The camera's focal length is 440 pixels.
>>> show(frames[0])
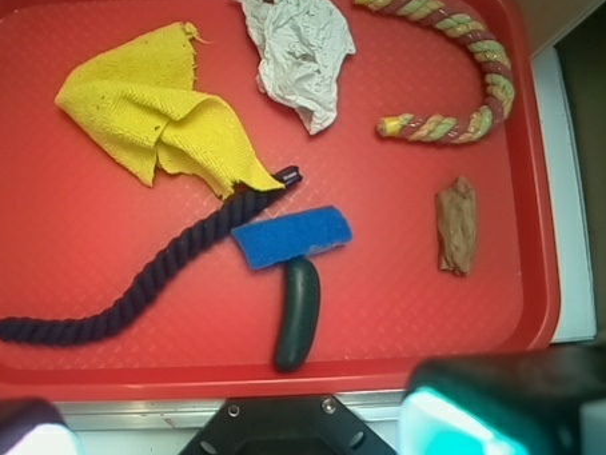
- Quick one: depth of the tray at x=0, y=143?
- 11.3 in
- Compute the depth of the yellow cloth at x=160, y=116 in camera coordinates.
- 11.4 in
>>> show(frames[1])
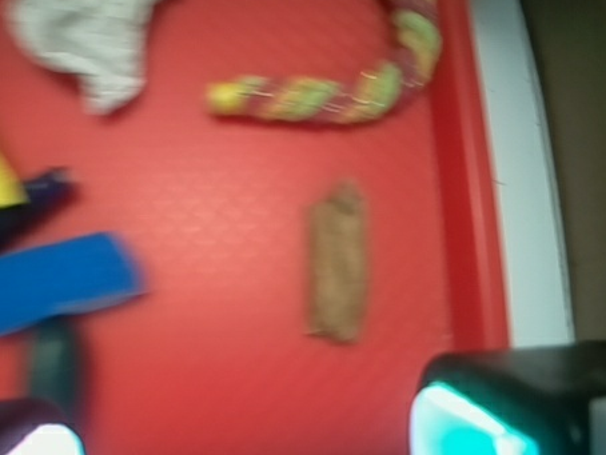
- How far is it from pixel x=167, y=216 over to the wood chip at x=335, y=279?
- 3.0 in
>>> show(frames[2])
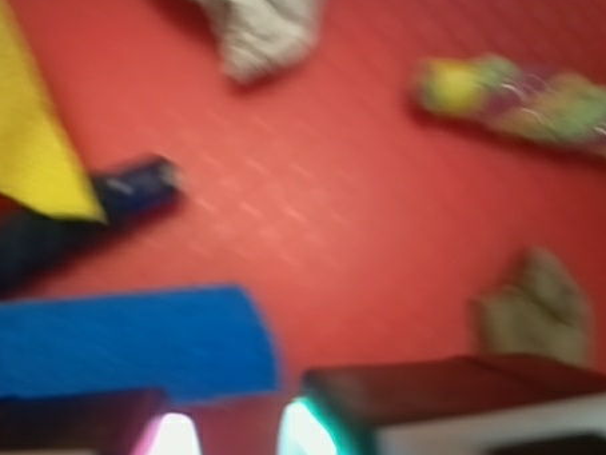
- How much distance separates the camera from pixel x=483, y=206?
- 5.0 in
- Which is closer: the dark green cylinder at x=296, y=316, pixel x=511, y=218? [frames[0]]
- The dark green cylinder at x=296, y=316
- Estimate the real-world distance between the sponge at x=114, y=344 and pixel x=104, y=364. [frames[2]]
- 0.2 in
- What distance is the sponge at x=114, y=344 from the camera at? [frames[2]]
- 3.7 in
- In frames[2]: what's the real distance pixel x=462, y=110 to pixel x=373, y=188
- 1.2 in
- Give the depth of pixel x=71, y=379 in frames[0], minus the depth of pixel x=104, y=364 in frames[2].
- 6.6 in
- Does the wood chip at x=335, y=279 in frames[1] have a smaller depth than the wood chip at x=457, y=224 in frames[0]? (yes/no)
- Yes
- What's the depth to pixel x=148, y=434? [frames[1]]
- 6.5 in
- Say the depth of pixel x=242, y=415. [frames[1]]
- 6.9 in
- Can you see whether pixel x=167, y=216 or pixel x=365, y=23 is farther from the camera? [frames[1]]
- Pixel x=365, y=23
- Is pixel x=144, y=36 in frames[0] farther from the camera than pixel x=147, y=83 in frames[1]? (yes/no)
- Yes
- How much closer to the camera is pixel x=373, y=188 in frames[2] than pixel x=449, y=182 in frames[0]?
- 8.1 in
